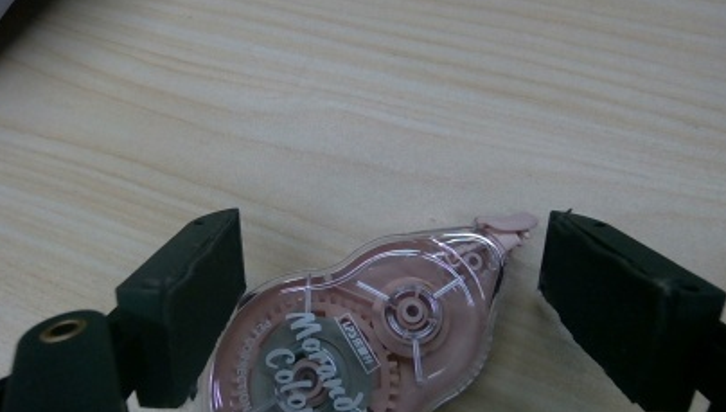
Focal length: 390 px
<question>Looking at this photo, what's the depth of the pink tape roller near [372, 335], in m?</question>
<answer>0.088 m.</answer>
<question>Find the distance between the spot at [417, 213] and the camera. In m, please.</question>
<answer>0.117 m.</answer>
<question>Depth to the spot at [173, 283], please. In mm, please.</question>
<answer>61 mm.</answer>
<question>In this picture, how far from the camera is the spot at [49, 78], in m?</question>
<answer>0.143 m.</answer>
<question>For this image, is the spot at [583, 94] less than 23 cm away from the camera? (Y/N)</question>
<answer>Y.</answer>
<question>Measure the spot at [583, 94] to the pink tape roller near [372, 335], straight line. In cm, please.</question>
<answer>10.6 cm.</answer>
